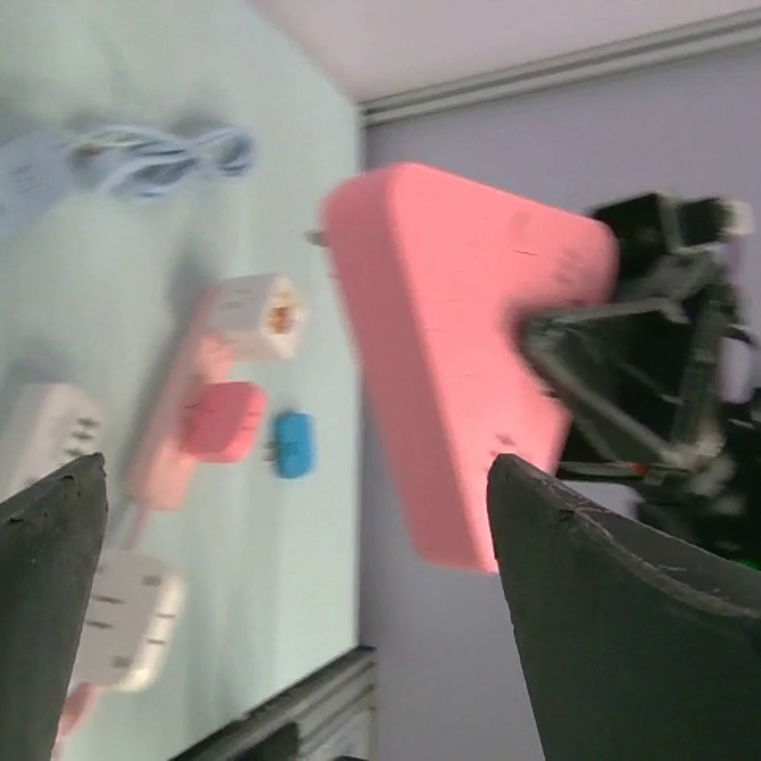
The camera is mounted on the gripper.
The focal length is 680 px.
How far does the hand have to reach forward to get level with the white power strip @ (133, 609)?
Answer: 49 mm.
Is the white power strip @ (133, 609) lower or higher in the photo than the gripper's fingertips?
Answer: Lower.
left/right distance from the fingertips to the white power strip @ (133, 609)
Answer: Left 83 mm.
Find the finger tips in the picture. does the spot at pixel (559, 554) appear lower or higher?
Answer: Lower.
